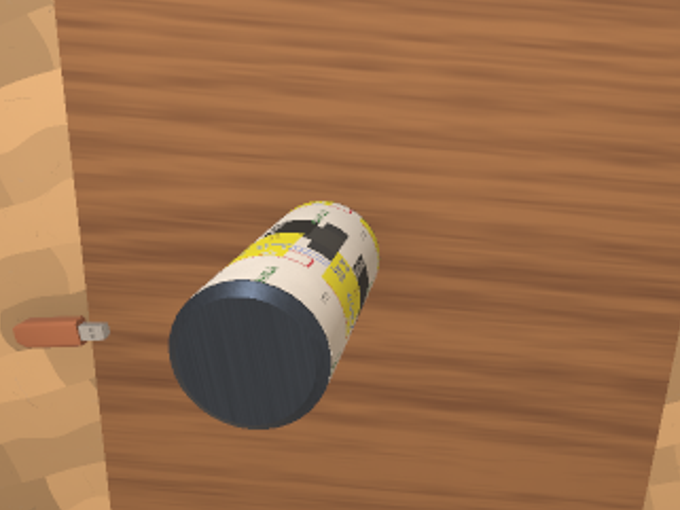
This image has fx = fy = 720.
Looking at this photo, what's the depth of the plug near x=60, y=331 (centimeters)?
38.9
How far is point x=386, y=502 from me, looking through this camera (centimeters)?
39.7
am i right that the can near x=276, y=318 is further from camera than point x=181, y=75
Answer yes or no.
No
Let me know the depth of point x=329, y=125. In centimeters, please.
34.7
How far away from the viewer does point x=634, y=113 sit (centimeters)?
31.9
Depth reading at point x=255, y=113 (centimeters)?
35.2
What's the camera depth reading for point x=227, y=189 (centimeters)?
36.4
